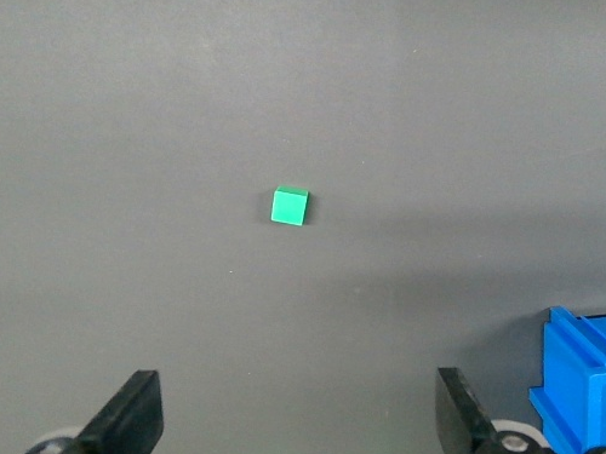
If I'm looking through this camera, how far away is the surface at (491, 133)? The surface at (491, 133) lies at roughly 53.6 centimeters from the camera.
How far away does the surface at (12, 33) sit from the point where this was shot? The range from the camera to the surface at (12, 33) is 54.2 centimeters.
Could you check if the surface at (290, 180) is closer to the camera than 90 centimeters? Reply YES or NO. YES.
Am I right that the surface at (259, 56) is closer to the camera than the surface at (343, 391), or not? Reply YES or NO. YES.
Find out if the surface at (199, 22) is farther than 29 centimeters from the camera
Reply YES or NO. YES.
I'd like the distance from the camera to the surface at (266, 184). From the viewpoint of this photo, the surface at (266, 184) is 56.7 centimeters away.
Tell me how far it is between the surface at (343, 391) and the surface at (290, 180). A straight line from the surface at (343, 391) to the surface at (290, 180) would be 29.2 centimeters long.
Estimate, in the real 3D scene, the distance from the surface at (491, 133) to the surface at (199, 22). From the surface at (491, 133) to the surface at (199, 22) it is 35.6 centimeters.
